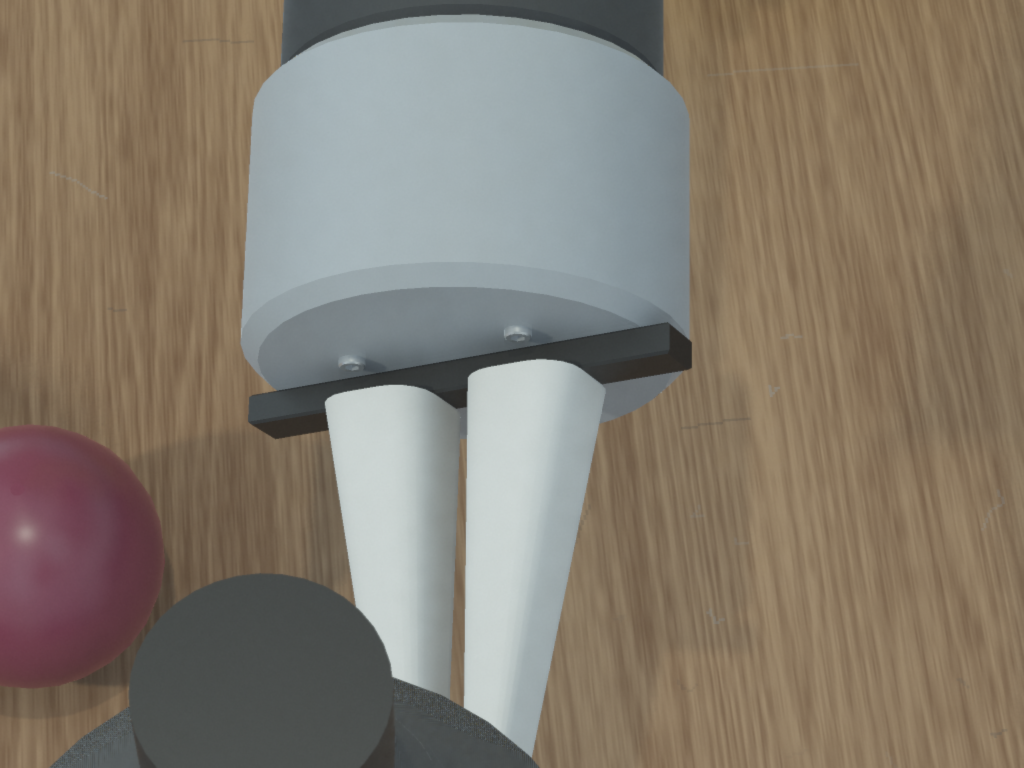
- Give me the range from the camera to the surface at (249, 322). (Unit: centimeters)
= 58.4
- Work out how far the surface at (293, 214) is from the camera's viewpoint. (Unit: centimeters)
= 57.6
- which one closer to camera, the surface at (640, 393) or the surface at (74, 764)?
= surface at (74, 764)
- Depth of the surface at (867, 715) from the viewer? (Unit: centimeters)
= 71.4
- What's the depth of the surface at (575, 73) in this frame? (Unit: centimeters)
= 57.6
